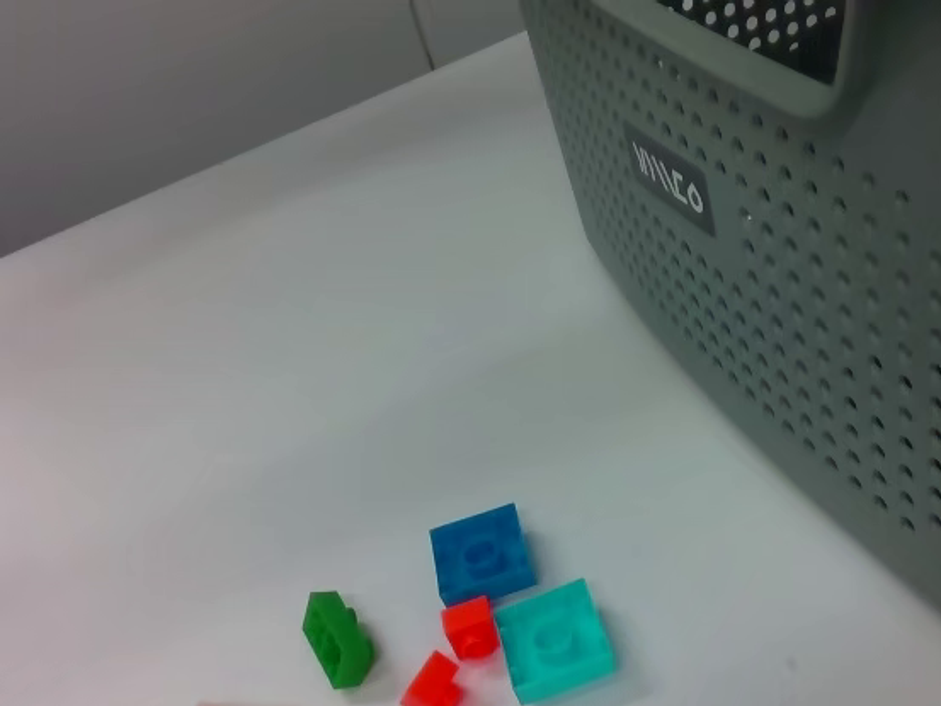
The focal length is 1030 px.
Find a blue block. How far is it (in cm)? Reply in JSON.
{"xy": [482, 557], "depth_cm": 35.1}
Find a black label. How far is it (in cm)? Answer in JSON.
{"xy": [674, 179], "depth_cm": 31.3}
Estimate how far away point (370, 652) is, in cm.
33.3
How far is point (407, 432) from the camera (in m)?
0.42
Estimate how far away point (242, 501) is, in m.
0.42
